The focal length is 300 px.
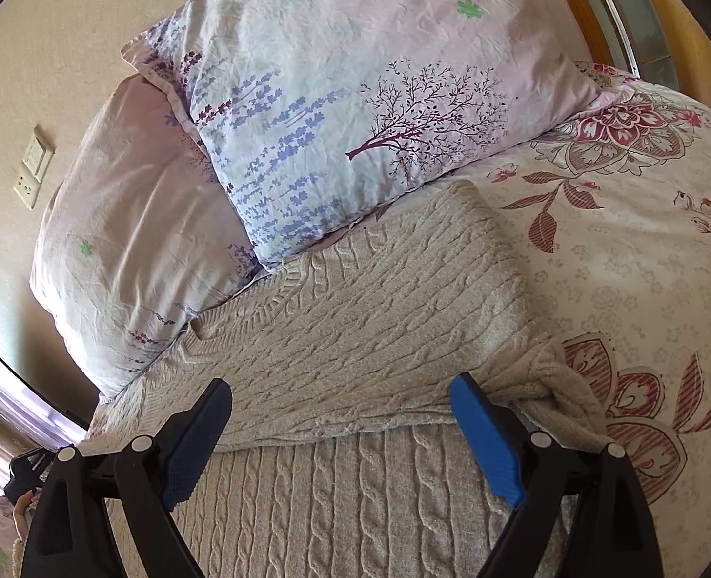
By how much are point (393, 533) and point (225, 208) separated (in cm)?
33.8

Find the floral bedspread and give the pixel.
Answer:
(634,273)

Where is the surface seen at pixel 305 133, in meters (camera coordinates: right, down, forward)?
(-0.041, -0.133, 0.230)

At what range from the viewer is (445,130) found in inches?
8.14

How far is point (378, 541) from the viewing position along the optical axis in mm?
90

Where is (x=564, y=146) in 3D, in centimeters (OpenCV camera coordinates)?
(17.7, -12.1, 18.6)

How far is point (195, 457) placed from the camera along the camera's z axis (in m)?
0.071

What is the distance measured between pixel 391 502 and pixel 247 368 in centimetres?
16.2

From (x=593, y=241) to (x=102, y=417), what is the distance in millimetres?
816

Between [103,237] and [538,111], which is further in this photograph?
[103,237]

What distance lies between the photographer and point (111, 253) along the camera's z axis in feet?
0.935

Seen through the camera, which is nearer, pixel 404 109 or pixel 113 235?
pixel 404 109

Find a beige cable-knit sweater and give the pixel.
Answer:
[353, 351]

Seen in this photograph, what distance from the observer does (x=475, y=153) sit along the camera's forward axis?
0.726 feet

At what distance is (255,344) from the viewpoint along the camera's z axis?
23.9cm

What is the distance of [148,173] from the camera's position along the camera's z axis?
0.885 ft

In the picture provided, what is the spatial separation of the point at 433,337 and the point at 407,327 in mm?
18

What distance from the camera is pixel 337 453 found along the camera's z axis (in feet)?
0.435

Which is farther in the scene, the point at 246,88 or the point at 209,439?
the point at 246,88
